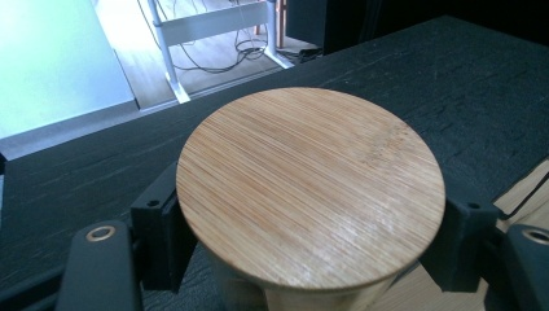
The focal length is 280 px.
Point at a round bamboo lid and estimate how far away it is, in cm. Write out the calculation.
Location: (311, 184)
Opposite edges: (178, 189), (443, 189)
Size in pixels = 443 - 178 = 265 px
Actual size: about 5.7 cm
Depth = focal length * actual size / size in pixels = 280 * 5.7 / 265 = 6.0 cm
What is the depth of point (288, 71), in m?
0.28
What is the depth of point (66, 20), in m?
1.27
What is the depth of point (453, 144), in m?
0.20
